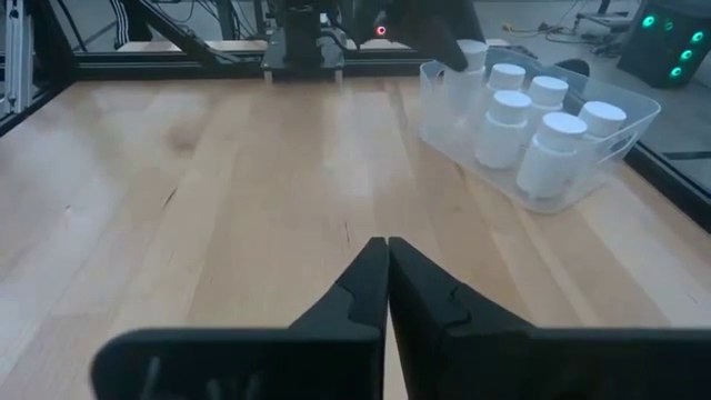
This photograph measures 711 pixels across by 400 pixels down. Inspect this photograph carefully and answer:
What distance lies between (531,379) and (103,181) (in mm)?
423

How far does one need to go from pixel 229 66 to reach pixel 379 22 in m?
0.319

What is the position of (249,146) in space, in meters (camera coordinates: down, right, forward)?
(-0.064, -0.120, 0.417)

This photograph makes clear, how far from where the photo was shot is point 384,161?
396 mm

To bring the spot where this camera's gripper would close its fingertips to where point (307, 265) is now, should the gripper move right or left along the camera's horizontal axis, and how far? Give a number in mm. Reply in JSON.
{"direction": "left", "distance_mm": 48}

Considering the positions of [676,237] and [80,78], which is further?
[80,78]

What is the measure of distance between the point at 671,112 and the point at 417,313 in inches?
131.59

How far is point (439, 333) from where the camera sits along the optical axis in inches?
2.48

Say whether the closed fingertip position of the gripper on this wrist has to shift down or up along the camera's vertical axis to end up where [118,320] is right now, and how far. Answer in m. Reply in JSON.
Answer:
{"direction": "down", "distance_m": 0.061}

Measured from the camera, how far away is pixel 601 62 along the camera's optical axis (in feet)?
10.654

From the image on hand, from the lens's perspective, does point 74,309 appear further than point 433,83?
No

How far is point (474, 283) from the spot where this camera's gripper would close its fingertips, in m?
0.187

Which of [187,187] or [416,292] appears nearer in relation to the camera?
[416,292]

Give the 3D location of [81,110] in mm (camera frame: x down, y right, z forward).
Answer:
(-122, -363, 480)

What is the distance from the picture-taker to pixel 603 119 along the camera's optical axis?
0.322 m

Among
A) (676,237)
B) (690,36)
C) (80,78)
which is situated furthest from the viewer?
(690,36)

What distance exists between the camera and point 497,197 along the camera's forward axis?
351 mm

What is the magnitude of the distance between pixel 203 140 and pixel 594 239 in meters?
0.411

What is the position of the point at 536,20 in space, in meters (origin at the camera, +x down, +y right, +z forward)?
(-1.971, 1.966, 3.925)

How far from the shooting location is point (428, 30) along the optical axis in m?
0.349

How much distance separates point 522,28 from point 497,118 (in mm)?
4293

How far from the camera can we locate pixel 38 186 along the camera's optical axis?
13.92 inches

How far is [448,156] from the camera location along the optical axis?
0.403m

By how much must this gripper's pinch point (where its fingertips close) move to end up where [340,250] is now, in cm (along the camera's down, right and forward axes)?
(2.0, -2.2, 18.6)

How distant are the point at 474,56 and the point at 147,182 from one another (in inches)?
13.74

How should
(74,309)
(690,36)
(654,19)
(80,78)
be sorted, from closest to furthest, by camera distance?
(74,309), (80,78), (690,36), (654,19)

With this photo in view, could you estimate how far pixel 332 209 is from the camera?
334mm
